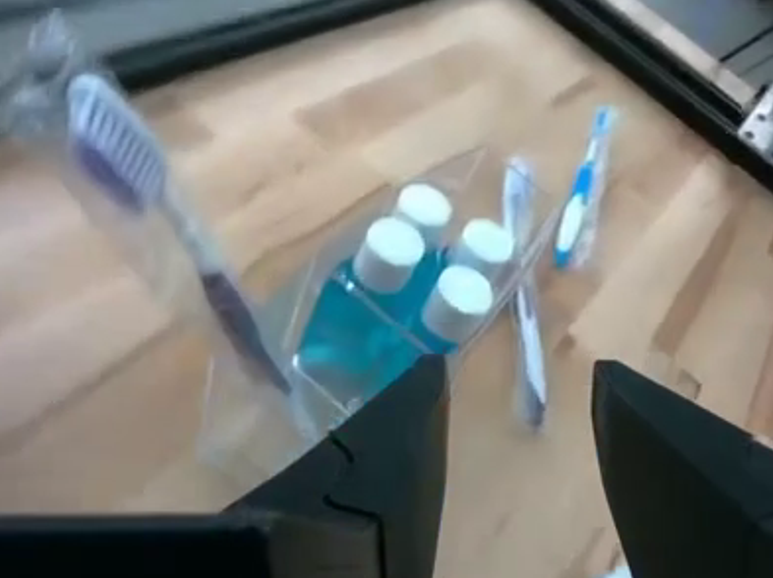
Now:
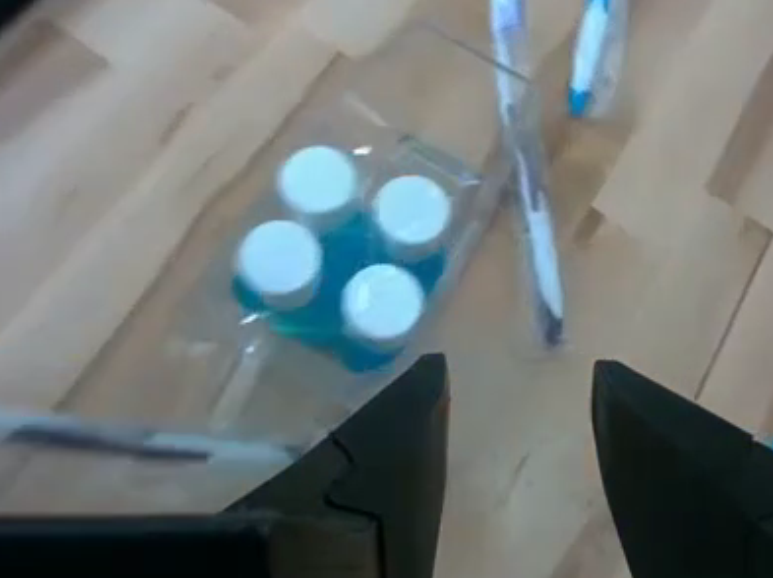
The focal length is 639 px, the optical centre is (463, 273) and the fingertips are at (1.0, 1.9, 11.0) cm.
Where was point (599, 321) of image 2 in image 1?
[572, 417]
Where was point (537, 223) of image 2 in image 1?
[529, 331]
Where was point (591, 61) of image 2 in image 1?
[572, 234]
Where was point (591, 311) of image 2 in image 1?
[565, 408]
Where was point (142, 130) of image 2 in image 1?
[232, 185]
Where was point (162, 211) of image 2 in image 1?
[233, 246]
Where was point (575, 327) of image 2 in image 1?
[553, 416]
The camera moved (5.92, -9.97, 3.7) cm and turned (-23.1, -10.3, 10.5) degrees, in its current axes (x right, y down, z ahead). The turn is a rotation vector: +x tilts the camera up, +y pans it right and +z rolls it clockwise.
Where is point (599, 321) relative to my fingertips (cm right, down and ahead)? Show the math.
Same point in image 1: (572, 417)
Lens distortion: small
Corrected for the turn = (572, 417) rotated by (23.1, 10.3, -10.5) degrees = (698, 122)
Parallax in y = 122 - 321 = -199 px
Pixels from centre = 122 - 273 = -151 px
Depth = (focal length * move down - pixels from centre * move ahead) / parallax = (639 * (-9.97) - (-151) * 3.7) / (-199) = (-6370.83 - (-558.7)) / (-199) = -5812.13 / (-199) = 29.2 cm
Right of the camera = (x - centre x) * depth / focal length = (599 - 463) * 29.2 / 639 = 6.2 cm
Down from the camera = (y - centre y) * depth / focal length = (321 - 273) * 29.2 / 639 = 2.2 cm
From the fingertips = (right, down, depth) - fingertips = (6.2, 2.2, 29.2) - (1.0, 1.9, 11.0) = (5.2, 0.3, 18.2) cm
If I closed now, would that point be between the fingertips? no
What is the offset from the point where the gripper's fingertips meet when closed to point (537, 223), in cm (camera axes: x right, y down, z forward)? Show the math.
Same point in image 1: (529, 331)
Lens distortion: small
Corrected for the turn = (529, 331) rotated by (23.1, 10.3, -10.5) degrees = (641, 38)
Parallax in y = 38 - 223 = -185 px
Pixels from centre = 38 - 273 = -235 px
Depth = (focal length * move down - pixels from centre * move ahead) / parallax = (639 * (-9.97) - (-235) * 3.7) / (-185) = (-6370.83 - (-869.5)) / (-185) = -5501.33 / (-185) = 29.7 cm
Right of the camera = (x - centre x) * depth / focal length = (537 - 463) * 29.7 / 639 = 3.4 cm
Down from the camera = (y - centre y) * depth / focal length = (223 - 273) * 29.7 / 639 = -2.3 cm
From the fingertips = (right, down, depth) - fingertips = (3.4, -2.3, 29.7) - (1.0, 1.9, 11.0) = (2.4, -4.2, 18.7) cm
If I closed now, would that point be between the fingertips? no
